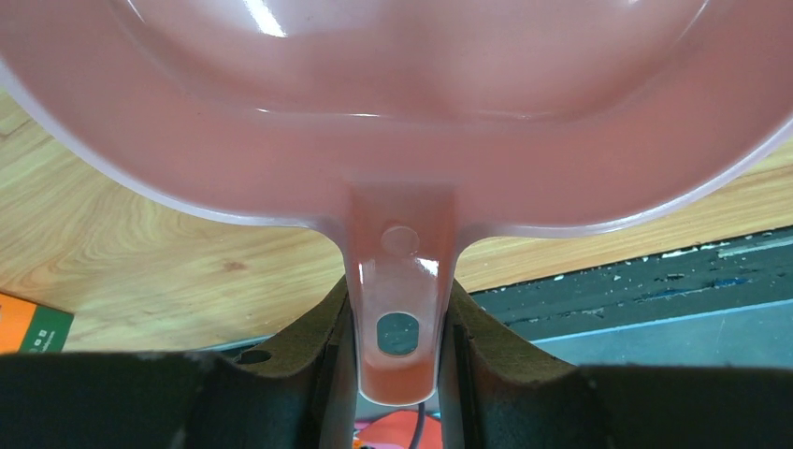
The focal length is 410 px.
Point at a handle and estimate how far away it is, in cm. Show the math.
Location: (400, 257)
Edge pixels: (350, 292), (448, 296)
Apparent size = sqrt((448 - 350)^2 + (296 - 292)^2) = 98 px
Actual size: about 2.4 cm
Distance from the camera = focal length * actual size / apparent size = 410 * 2.4 / 98 = 10.0 cm
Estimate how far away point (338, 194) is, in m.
0.096
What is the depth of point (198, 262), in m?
0.282
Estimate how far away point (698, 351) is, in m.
0.429
